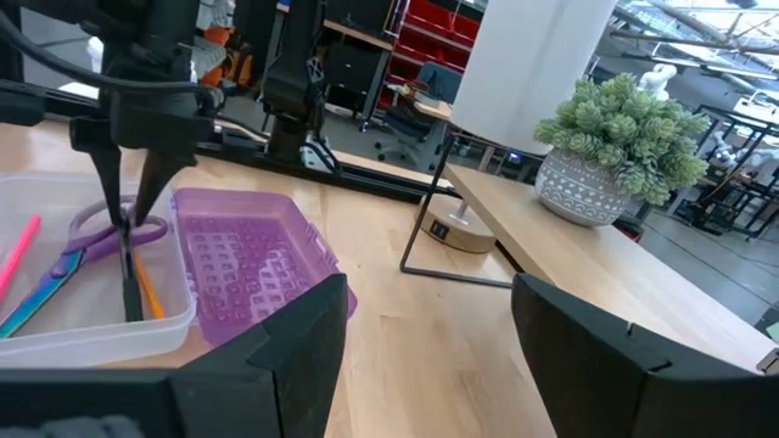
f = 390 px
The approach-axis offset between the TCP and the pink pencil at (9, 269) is 15.8 cm.
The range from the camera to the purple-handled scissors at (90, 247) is 31.9 cm.
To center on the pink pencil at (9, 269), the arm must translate left.
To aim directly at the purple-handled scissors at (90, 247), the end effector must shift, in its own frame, down.
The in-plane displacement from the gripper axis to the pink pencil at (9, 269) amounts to 29.1 cm to the left and 7.8 cm down.
